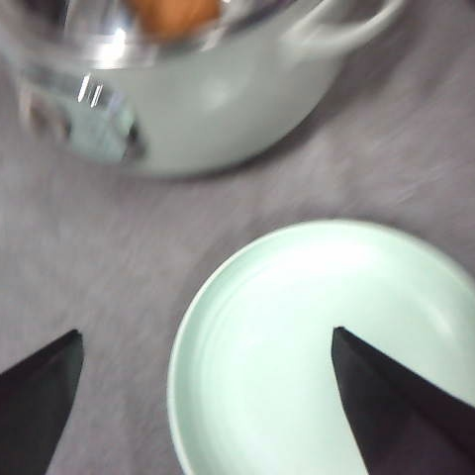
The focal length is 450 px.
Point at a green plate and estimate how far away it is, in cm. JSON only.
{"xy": [254, 406], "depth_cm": 28.1}
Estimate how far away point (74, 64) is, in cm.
23.5
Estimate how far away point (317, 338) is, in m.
0.289
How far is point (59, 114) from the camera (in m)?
0.270
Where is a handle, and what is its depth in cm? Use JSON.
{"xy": [314, 37], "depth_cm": 23.4}
